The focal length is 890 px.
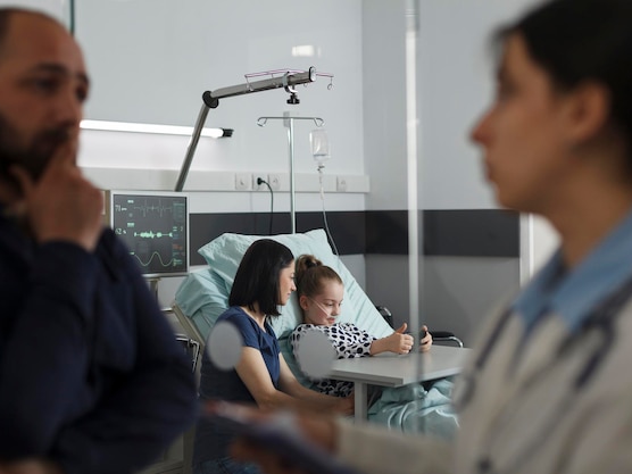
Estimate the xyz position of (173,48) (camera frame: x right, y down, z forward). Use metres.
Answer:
(-0.42, -0.56, 2.62)

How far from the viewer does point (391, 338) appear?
2351mm

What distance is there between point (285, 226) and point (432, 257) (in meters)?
0.50

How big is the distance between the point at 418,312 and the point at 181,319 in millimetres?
697

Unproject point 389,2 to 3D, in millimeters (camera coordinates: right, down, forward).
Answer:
(188, -600, 2273)

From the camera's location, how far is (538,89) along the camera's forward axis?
3.25 ft

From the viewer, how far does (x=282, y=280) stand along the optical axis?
250 cm

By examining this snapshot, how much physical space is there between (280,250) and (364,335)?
1.16 ft

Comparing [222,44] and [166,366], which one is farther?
[222,44]

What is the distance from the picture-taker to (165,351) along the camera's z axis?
4.36ft

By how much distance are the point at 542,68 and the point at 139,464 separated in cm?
78

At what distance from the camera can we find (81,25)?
252 centimetres

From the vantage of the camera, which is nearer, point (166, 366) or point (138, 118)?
point (166, 366)

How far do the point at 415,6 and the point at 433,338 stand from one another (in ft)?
2.69

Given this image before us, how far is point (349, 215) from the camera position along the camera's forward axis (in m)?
2.41

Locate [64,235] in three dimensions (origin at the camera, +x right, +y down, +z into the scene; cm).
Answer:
(-34, 0, 119)

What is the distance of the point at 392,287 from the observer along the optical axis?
7.73 feet

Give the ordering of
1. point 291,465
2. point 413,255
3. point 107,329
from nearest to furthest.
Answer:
1. point 291,465
2. point 107,329
3. point 413,255

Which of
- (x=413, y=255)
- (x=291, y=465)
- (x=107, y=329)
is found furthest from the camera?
(x=413, y=255)

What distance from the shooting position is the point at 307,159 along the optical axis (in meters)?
2.51

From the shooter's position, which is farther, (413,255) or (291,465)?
(413,255)

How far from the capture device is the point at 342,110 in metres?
2.44

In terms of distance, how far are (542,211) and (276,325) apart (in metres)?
1.50
